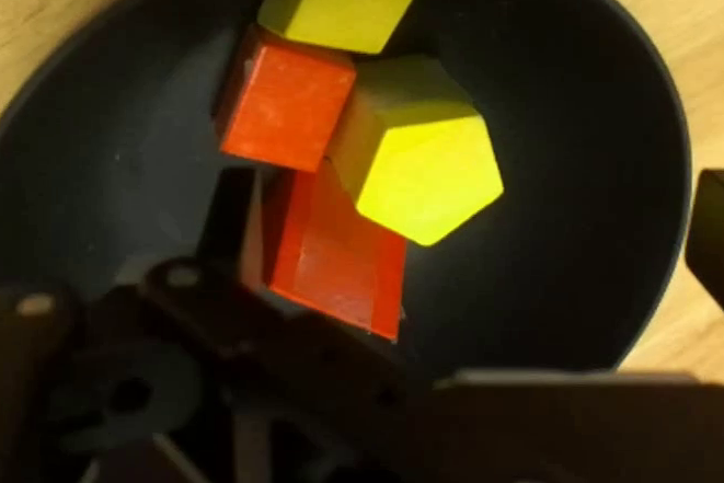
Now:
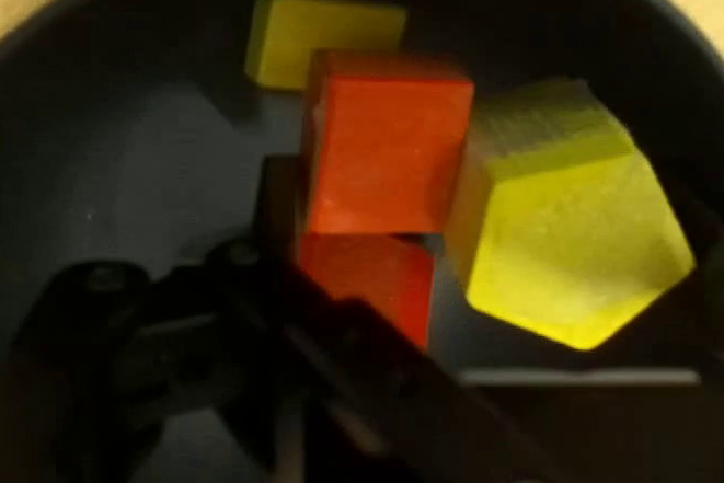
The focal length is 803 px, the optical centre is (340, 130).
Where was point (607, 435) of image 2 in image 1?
on the gripper
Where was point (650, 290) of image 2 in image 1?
moved
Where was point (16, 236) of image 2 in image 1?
[67, 168]
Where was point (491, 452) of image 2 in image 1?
on the gripper
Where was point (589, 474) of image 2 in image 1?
on the gripper
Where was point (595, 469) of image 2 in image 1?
on the gripper
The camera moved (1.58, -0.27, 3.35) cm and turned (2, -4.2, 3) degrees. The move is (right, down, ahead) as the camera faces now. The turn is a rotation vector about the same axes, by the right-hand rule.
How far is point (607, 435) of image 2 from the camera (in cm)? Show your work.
Match in image 1: it moves with the camera, so can't triangulate
Depth by eye ≈ 8.7 cm
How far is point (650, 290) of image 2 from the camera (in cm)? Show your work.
Match in image 1: it moved, so can't triangulate
Depth by eye ≈ 13.7 cm
